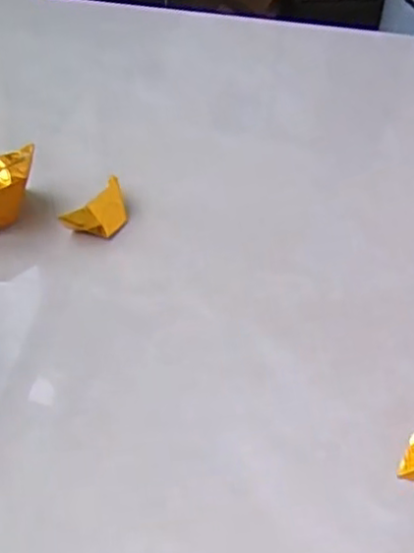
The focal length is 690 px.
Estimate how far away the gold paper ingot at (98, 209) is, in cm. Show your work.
Opposite edges: (62, 223), (118, 179)
Real size ≈ 5.6 cm
Size in pixels = √((118 - 62)² + (223 - 179)²) = 71 px
Depth = focal length · real size / size in pixels = 690 · 5.6 / 71 = 54.4 cm
